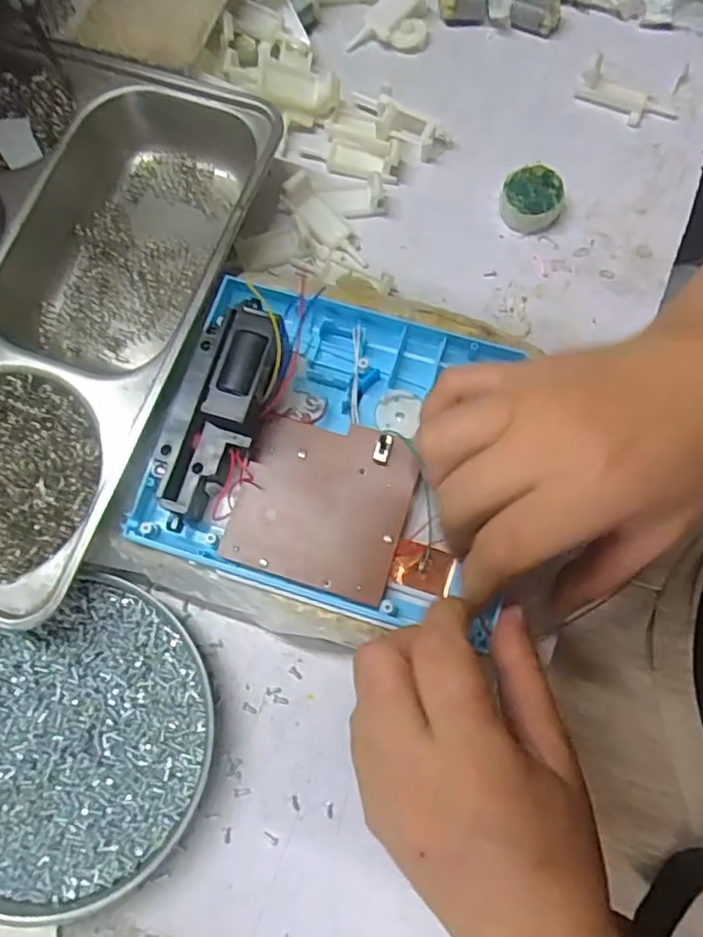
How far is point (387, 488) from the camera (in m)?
0.252
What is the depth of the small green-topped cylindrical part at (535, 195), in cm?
34.6
